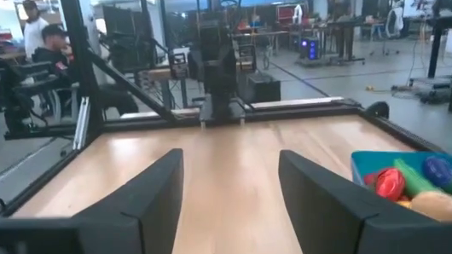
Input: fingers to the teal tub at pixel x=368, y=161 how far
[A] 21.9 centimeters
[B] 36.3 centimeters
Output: [B]
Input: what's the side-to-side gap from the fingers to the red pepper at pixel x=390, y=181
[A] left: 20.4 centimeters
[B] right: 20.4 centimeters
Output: [B]
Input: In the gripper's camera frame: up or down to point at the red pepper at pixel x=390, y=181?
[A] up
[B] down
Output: [B]
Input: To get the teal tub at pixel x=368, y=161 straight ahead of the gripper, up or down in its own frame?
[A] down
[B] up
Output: [A]
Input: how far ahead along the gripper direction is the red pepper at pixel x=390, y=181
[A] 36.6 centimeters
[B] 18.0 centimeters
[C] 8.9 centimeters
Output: [B]
